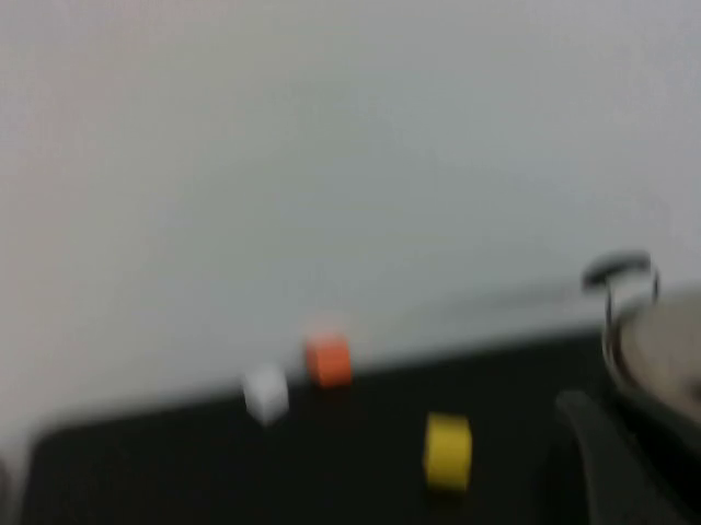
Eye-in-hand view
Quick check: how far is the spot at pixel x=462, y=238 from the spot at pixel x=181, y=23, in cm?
About 34cm, straight-line.

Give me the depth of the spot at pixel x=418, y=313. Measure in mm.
Depth: 723mm.

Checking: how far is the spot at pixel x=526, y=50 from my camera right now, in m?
It's 0.60m away.

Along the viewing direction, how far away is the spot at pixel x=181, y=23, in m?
Looks like 0.52m.

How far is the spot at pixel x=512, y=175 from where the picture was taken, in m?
Its depth is about 0.66m.

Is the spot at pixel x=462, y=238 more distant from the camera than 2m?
No

